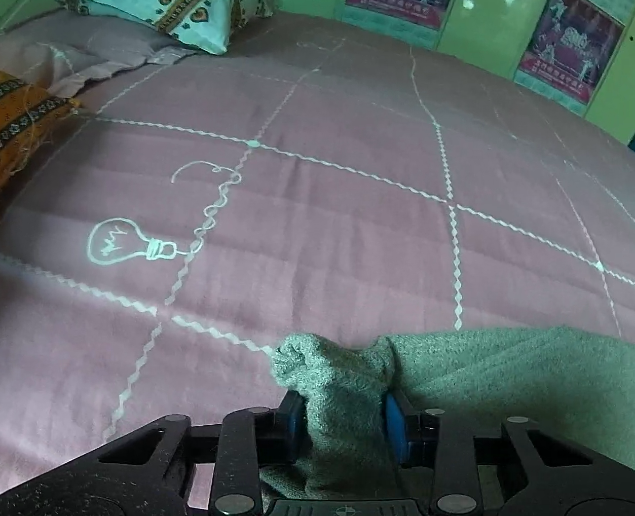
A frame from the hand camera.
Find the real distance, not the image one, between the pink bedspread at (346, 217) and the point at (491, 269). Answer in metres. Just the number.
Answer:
0.098
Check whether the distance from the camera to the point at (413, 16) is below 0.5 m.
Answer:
No.
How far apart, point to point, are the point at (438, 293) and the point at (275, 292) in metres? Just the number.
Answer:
0.088
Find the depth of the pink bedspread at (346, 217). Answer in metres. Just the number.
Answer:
0.232
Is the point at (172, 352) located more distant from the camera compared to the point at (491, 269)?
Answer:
No.
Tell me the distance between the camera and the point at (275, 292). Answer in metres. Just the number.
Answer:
0.182
